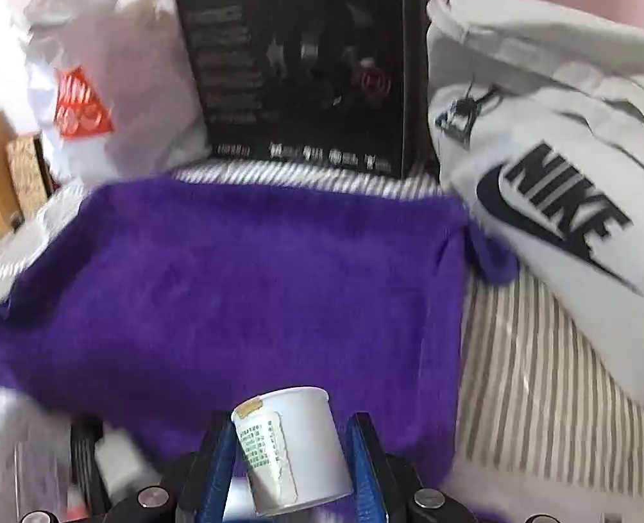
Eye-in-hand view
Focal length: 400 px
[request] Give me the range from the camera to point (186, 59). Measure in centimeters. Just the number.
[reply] 36.0
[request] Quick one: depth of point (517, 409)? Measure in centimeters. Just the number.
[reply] 19.8
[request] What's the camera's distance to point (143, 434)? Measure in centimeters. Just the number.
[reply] 16.6
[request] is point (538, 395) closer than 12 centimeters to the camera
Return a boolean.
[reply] false
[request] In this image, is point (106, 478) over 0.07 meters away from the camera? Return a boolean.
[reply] true
